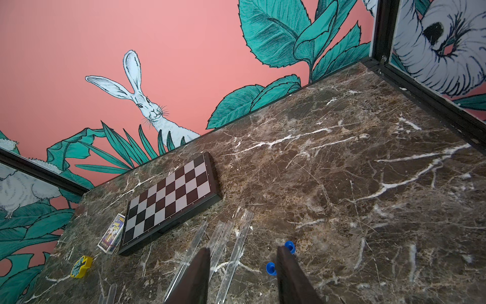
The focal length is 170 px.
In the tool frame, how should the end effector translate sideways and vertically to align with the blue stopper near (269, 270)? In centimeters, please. Go 4.3 cm to the right and 17.8 cm down.
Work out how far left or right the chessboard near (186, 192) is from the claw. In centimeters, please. About 13.7 cm to the left, I think.
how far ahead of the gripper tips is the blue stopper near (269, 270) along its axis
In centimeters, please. 10.0 cm from the fingertips.
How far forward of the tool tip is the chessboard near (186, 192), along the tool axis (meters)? Close to 0.276 m.
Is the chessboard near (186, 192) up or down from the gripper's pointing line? For pointing at the chessboard near (186, 192), the required vertical shift in the gripper frame is down.
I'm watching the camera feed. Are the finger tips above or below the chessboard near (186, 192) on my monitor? In the image, the finger tips are below the chessboard near (186, 192).
